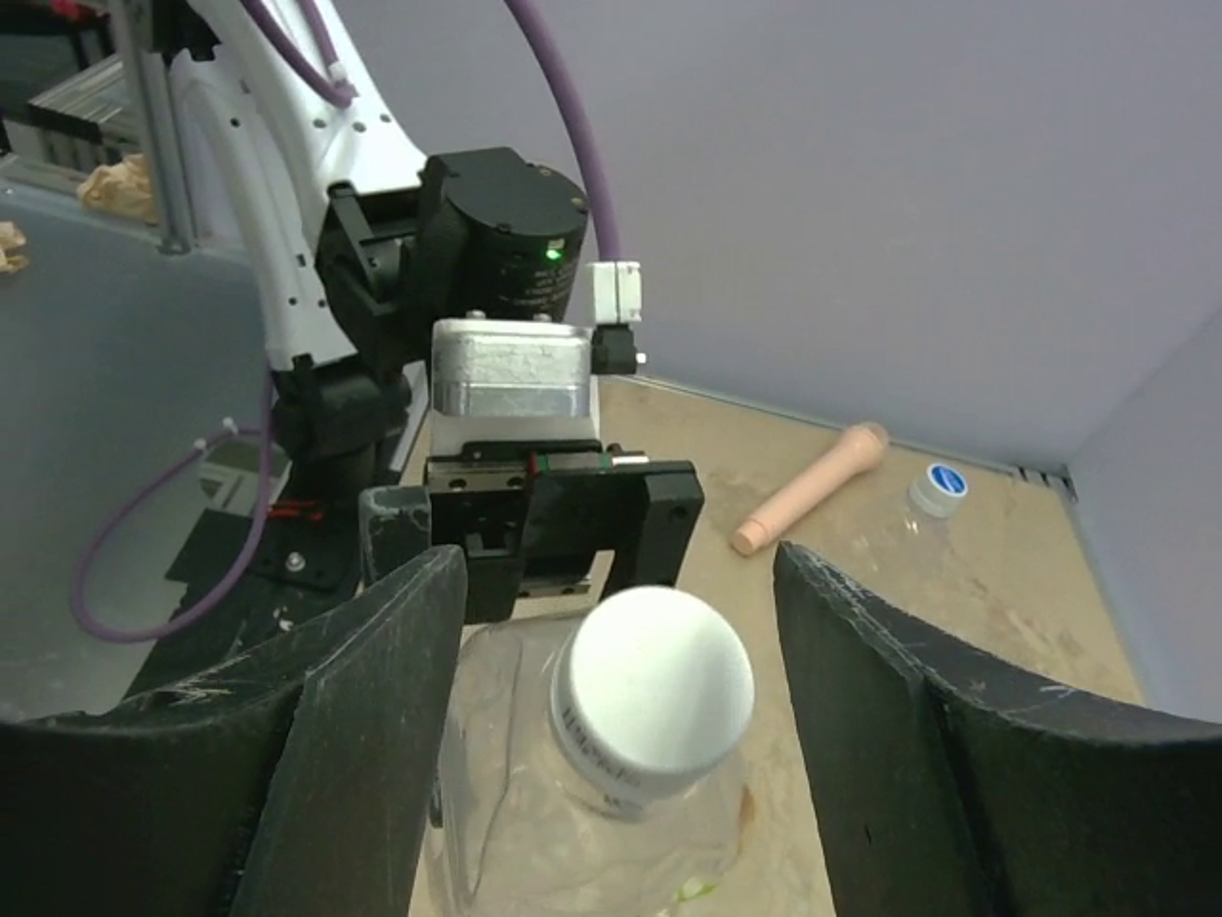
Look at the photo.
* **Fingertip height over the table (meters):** 0.391
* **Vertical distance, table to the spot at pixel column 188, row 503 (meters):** 0.000
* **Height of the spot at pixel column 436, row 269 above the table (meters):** 0.341
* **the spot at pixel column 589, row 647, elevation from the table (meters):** 0.380
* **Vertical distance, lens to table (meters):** 0.509
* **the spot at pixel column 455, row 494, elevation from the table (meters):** 0.314
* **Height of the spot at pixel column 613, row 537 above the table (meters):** 0.292
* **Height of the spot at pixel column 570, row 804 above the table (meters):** 0.339
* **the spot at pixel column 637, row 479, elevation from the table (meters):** 0.318
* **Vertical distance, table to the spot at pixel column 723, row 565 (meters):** 0.000
